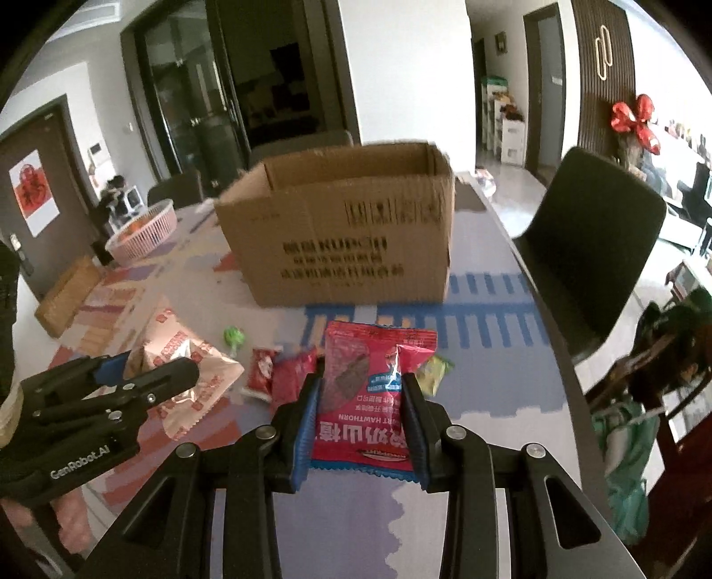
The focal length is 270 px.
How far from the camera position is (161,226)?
0.582 meters

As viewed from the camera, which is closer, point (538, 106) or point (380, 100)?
point (380, 100)

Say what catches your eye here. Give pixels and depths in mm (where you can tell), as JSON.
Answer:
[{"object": "woven mat", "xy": [66, 298]}, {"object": "red hawthorn snack pack", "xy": [369, 387], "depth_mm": 105}]

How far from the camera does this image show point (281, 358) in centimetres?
27.8

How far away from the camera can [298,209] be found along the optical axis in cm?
23.1

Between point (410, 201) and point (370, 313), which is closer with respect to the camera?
point (410, 201)

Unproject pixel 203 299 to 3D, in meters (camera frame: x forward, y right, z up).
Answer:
(0.378, -0.245, 0.012)

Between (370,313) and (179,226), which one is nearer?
(370,313)

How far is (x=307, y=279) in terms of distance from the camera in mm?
296

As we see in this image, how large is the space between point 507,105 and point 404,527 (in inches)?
158.33

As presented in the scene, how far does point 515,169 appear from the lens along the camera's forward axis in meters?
2.674

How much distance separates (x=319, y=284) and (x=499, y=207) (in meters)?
2.210

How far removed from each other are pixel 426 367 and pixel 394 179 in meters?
0.163

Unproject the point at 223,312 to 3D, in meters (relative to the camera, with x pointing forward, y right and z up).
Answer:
(0.348, -0.190, -0.008)

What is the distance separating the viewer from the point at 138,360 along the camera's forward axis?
12.6cm

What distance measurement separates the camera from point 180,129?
1324mm

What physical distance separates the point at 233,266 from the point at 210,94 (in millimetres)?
1634

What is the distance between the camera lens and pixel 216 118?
4.190 ft
